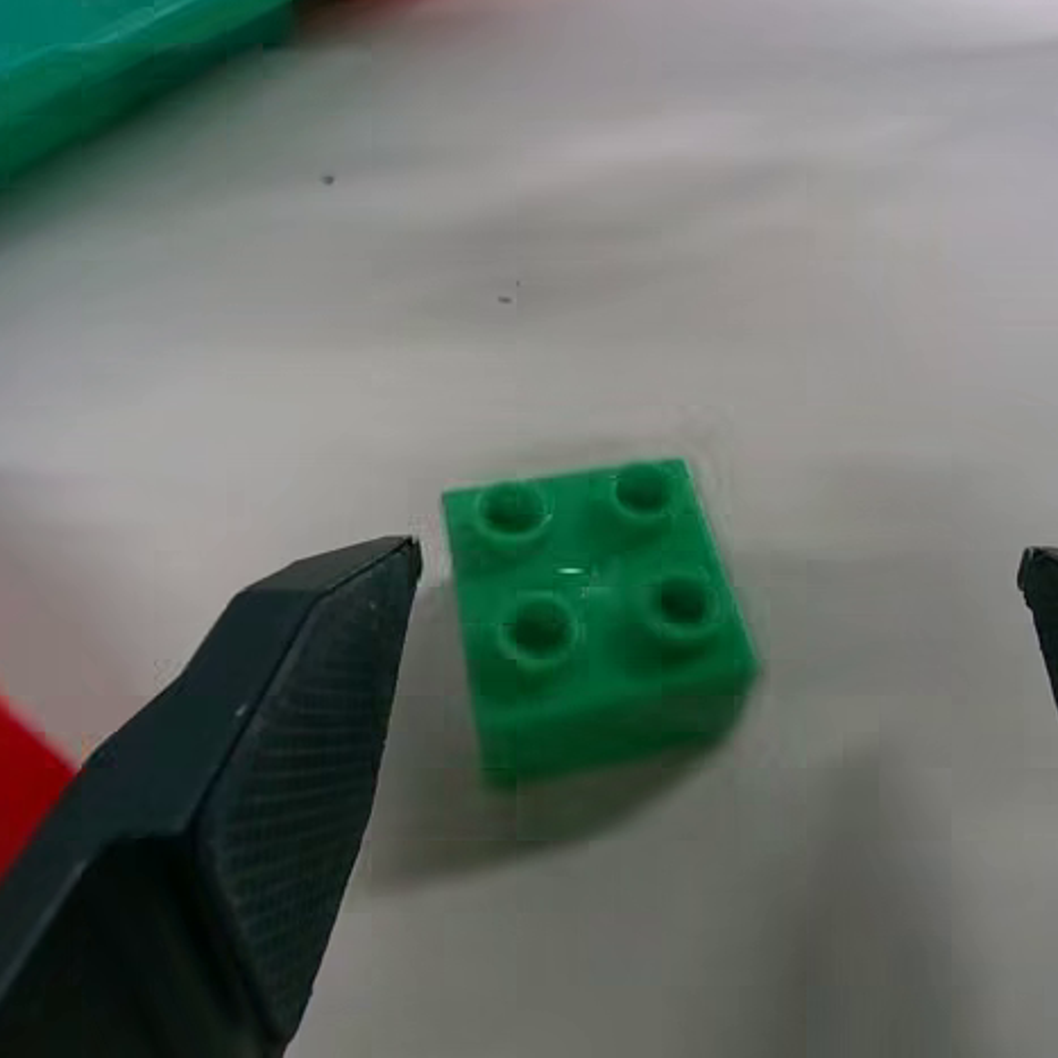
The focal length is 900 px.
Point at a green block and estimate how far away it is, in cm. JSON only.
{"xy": [608, 649], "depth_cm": 10.4}
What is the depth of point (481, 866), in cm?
10.4
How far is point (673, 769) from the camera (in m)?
0.114
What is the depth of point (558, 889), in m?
0.103
